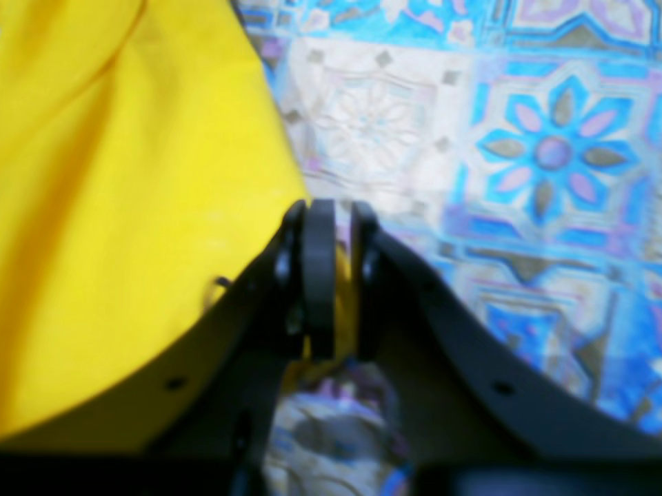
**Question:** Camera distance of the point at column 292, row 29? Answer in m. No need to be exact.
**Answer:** Its depth is about 0.19 metres.

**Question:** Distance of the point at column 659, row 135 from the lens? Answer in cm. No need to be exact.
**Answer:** Depth: 16 centimetres.

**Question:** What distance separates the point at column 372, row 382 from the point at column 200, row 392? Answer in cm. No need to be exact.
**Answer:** That's roughly 13 centimetres.

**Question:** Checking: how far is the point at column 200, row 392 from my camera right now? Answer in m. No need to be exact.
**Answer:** It's roughly 0.06 metres from the lens.

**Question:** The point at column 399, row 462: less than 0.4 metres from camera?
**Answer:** Yes.

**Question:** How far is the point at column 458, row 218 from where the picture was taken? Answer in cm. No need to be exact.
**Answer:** About 17 centimetres.

